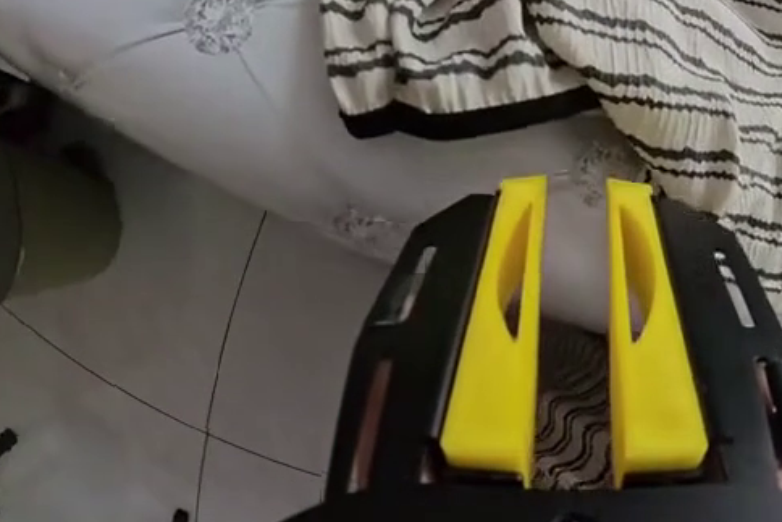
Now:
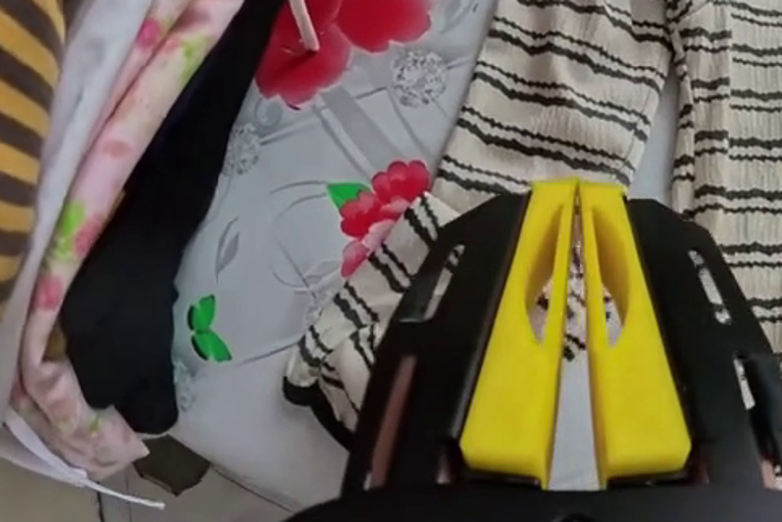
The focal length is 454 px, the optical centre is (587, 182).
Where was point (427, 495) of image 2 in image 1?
on the gripper
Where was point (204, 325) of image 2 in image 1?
out of view
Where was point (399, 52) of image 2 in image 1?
out of view
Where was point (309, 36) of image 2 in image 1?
out of view
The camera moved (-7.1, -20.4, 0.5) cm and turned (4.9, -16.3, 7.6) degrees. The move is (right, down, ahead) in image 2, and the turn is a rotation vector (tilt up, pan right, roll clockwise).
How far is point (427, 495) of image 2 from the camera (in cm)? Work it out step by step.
Same point in image 1: it moves with the camera, so can't triangulate
Depth ~ 4.9 cm
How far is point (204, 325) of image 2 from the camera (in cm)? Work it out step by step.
Same point in image 1: out of view, so can't triangulate
Depth ~ 19.2 cm
